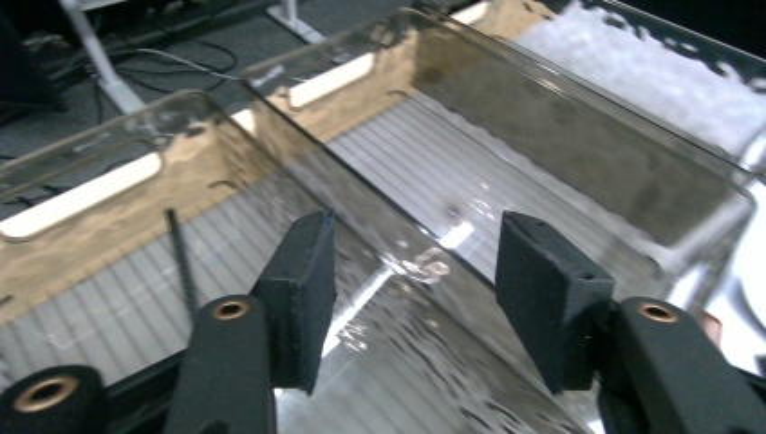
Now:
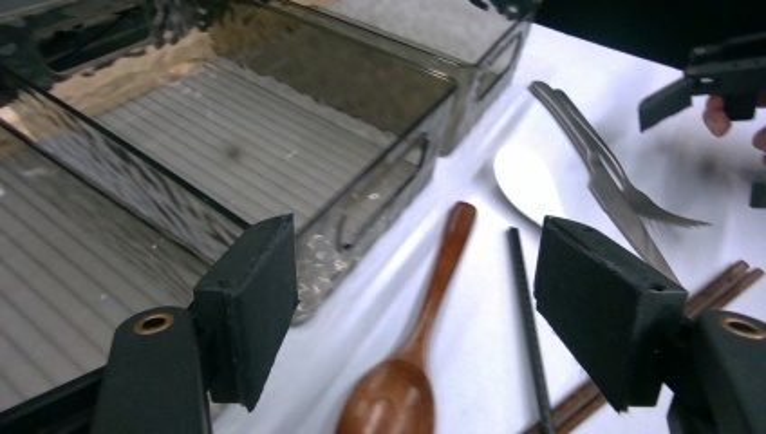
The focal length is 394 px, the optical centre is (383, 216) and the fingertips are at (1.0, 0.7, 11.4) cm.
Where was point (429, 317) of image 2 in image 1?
out of view
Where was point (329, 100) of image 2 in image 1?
[540, 160]
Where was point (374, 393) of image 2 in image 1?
out of view
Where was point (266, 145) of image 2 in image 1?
[481, 205]
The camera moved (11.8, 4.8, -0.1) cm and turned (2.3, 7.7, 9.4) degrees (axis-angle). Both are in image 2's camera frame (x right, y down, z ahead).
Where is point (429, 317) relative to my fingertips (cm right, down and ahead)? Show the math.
Same point in image 1: out of view, so can't triangulate
Depth by eye ≈ 20.5 cm
Right of the camera = (x − centre x) × depth / focal length = (429 − 383) × 20.5 / 394 = 2.4 cm
Down from the camera = (y − centre y) × depth / focal length = (317 − 216) × 20.5 / 394 = 5.3 cm
Offset = (right, down, depth) − fingertips = (2.4, 5.3, 20.5) − (1.0, 0.7, 11.4) = (1.4, 4.6, 9.1) cm
Between the fingers? no
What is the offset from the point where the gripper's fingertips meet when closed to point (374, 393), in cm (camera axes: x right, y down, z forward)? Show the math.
Same point in image 1: out of view, so can't triangulate
Depth by eye ≈ 17.5 cm
Right of the camera = (x − centre x) × depth / focal length = (374 − 383) × 17.5 / 394 = -0.4 cm
Down from the camera = (y − centre y) × depth / focal length = (393 − 216) × 17.5 / 394 = 7.9 cm
Offset = (right, down, depth) − fingertips = (-0.4, 7.9, 17.5) − (1.0, 0.7, 11.4) = (-1.4, 7.2, 6.1) cm
Between the fingers? no
